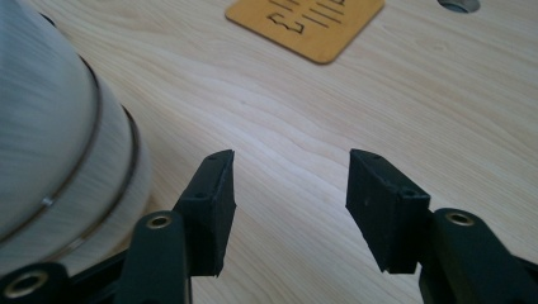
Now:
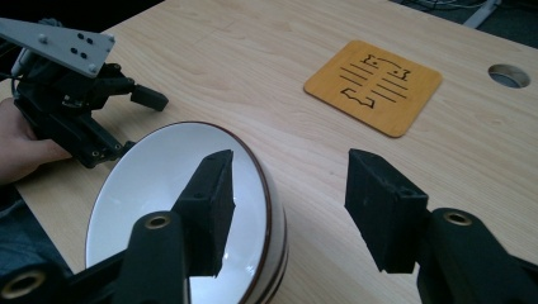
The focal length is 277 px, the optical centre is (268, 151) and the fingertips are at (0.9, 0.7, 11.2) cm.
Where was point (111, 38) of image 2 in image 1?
out of view
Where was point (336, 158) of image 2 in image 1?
[251, 87]
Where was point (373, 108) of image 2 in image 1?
[302, 33]
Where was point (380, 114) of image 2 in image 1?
[308, 40]
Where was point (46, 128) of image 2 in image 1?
out of view
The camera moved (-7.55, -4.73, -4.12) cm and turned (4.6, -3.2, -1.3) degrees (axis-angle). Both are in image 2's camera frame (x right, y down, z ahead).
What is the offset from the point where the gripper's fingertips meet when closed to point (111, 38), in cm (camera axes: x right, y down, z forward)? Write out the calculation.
Same point in image 1: out of view, so can't triangulate
Estimated depth ≈ 25.5 cm
Right of the camera ≈ -14.7 cm
Down from the camera ≈ -10.6 cm
From the fingertips = (right, down, depth) - fingertips = (-14.7, -10.6, 25.5) - (0.9, 0.7, 11.2) = (-15.6, -11.3, 14.3) cm
If I closed now, would that point be between the fingertips? no
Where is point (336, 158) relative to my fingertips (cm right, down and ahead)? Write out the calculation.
Same point in image 1: (251, 87)
Lens distortion: small
Without the rotation = (251, 87) rotated by (-4.6, 3.2, 1.3) degrees = (268, 110)
Parallax in x = 268 - 336 = -68 px
Pixels from centre = 268 - 268 = 0 px
Depth = (focal length × move right - pixels from centre × move ahead) / parallax = (277 × (-7.55) - 0 × (-4.12)) / (-68) = (-2091.35 - 0) / (-68) = -2091.35 / (-68) = 30.8 cm
Right of the camera = (x - centre x) × depth / focal length = (336 - 268) × 30.8 / 277 = 7.6 cm
Down from the camera = (y - centre y) × depth / focal length = (158 - 151) × 30.8 / 277 = 0.8 cm
From the fingertips = (right, down, depth) - fingertips = (7.6, 0.8, 30.8) - (0.9, 0.7, 11.2) = (6.7, 0.1, 19.6) cm
If I closed now, would that point be between the fingertips? no
